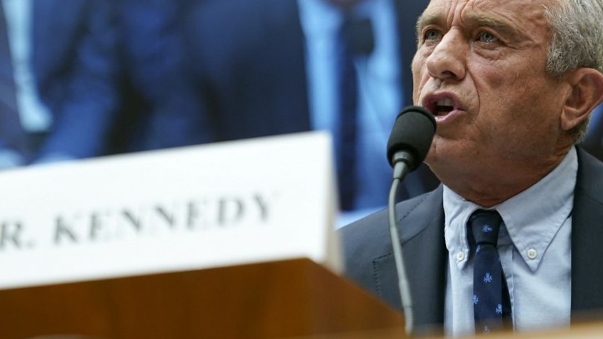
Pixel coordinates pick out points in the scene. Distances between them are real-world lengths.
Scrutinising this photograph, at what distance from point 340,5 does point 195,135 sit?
0.78 metres

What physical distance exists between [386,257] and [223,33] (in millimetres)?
4608

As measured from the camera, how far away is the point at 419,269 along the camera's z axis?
3.83m

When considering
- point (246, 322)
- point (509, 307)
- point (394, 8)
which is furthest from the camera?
point (394, 8)

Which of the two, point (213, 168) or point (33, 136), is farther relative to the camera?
point (33, 136)

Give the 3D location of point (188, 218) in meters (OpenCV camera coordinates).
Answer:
(-0.10, 0.05, 1.91)

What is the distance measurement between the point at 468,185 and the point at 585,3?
1.79 feet

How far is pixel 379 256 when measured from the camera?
3901 millimetres

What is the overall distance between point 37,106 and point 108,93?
1.12 ft

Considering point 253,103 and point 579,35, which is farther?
point 253,103

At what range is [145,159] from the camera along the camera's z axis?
6.60 ft

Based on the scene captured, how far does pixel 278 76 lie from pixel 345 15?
1.22 feet

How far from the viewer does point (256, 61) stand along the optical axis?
833 centimetres

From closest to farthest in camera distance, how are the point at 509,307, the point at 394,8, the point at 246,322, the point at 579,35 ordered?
the point at 246,322 < the point at 509,307 < the point at 579,35 < the point at 394,8

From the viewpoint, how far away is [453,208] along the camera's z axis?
13.5 ft

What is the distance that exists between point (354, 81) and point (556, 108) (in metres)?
3.65

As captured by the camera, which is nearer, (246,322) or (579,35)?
(246,322)

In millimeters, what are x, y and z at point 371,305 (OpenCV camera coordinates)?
(76, 146, 2209)

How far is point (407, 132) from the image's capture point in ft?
9.63

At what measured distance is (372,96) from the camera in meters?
7.83

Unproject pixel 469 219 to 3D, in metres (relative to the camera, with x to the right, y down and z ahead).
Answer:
(0.32, 0.10, 3.94)

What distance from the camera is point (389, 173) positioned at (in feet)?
25.3

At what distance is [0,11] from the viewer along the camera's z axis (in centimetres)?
886
